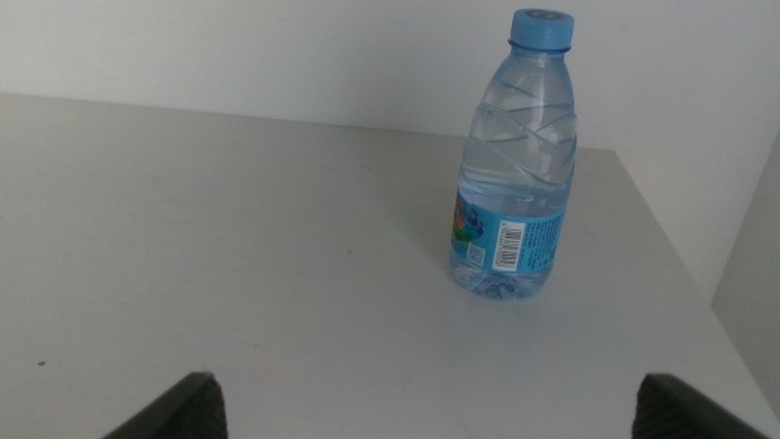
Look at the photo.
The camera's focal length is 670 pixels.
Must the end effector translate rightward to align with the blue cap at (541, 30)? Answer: Yes
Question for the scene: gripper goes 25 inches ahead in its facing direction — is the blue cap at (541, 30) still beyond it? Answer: No
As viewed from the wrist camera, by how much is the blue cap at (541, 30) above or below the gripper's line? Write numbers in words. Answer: Up two inches
